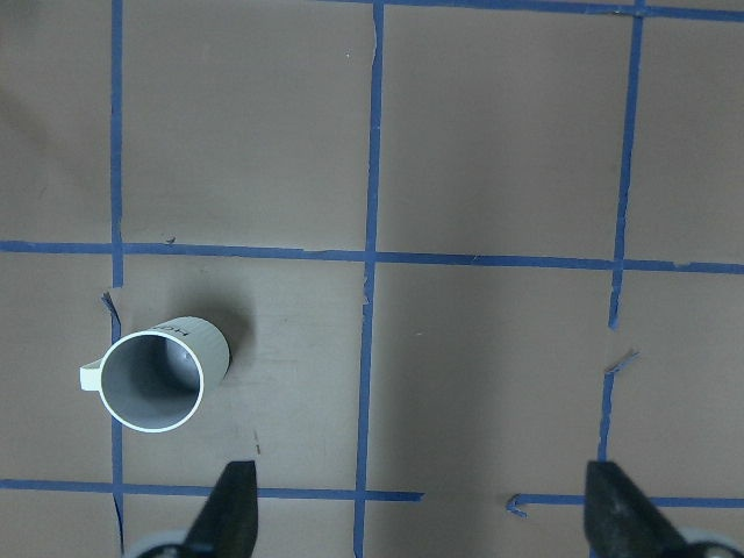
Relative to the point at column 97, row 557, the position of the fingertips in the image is higher.
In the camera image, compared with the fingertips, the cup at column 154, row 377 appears higher.
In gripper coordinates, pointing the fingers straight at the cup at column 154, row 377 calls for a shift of 22.4 cm to the left and 7.1 cm down.
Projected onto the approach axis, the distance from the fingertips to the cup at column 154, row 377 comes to 34.7 cm.
